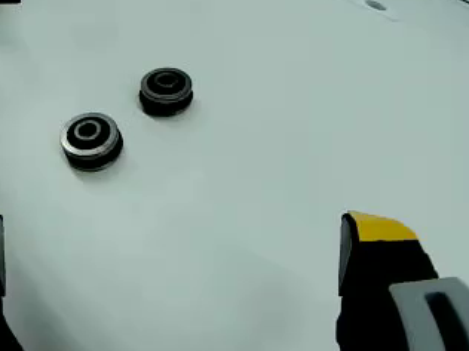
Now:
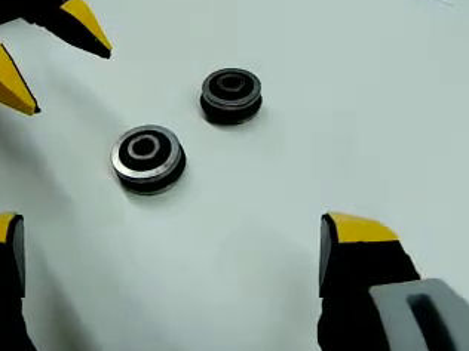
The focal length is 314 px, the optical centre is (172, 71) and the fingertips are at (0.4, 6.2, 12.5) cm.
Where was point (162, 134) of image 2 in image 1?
[103, 120]
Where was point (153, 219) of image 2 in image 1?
[93, 193]
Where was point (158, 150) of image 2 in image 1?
[99, 133]
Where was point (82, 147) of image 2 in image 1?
[34, 126]
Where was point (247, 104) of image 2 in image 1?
[179, 98]
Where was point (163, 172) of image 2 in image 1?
[101, 152]
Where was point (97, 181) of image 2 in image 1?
[46, 156]
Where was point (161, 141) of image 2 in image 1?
[102, 126]
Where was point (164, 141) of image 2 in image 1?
[104, 126]
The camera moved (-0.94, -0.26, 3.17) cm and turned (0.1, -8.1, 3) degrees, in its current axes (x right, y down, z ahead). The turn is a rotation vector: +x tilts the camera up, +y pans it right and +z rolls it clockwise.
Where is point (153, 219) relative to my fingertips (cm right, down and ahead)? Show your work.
Match in image 1: (93, 193)
Lens distortion: too large to triangulate
Depth by eye ≈ 15.9 cm
Right of the camera ≈ -1.0 cm
Down from the camera ≈ 8.2 cm
From the fingertips = (right, down, depth) - fingertips = (-1.0, 8.2, 15.9) - (0.4, 6.2, 12.5) = (-1.4, 2.0, 3.4) cm
Between the fingers? no
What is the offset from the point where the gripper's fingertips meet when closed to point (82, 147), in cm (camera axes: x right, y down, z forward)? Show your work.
Match in image 1: (34, 126)
Lens distortion: too large to triangulate
Depth by eye ≈ 21.0 cm
Right of the camera ≈ -6.3 cm
Down from the camera ≈ 5.3 cm
From the fingertips = (right, down, depth) - fingertips = (-6.3, 5.3, 21.0) - (0.4, 6.2, 12.5) = (-6.7, -0.9, 8.5) cm
Between the fingers? no
